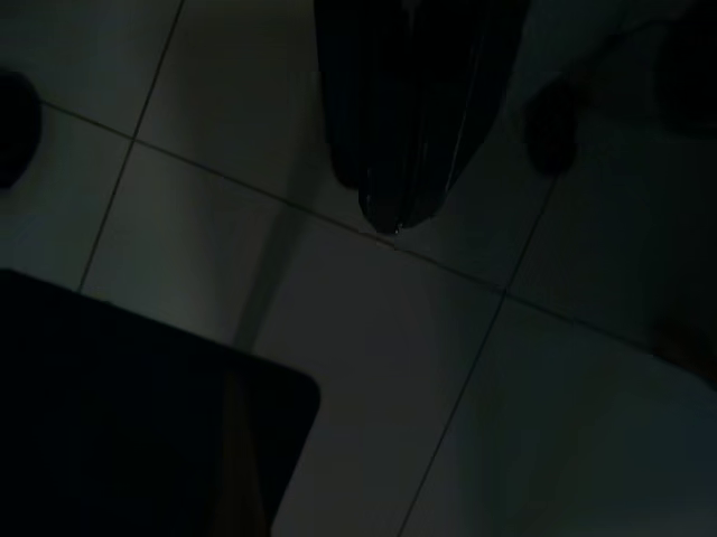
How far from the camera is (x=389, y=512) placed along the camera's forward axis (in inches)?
28.27

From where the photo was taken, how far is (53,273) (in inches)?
24.52

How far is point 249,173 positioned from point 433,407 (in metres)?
0.444

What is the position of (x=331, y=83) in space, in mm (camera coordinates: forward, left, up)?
(71, 4, 31)

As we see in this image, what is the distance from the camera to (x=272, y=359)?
65.4 cm

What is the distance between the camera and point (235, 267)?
2.067 ft

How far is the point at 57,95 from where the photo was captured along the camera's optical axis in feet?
1.913

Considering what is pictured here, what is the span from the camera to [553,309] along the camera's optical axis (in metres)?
0.676

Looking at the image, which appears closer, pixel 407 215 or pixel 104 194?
pixel 407 215

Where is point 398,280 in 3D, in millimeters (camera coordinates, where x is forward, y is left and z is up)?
(648, -62, -8)

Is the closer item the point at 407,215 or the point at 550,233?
the point at 407,215

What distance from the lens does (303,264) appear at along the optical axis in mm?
635

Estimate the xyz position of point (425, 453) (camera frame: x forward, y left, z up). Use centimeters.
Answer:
(70.5, -11.1, -28.5)

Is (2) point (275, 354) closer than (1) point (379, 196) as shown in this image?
No

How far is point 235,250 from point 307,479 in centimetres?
37.5

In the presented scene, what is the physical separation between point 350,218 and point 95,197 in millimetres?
350

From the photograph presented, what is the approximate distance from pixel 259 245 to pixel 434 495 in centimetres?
48.9

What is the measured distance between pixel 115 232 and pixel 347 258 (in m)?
0.322

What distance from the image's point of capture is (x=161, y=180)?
1.988 ft

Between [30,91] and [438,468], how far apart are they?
798 millimetres

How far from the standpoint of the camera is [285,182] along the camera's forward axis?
618mm
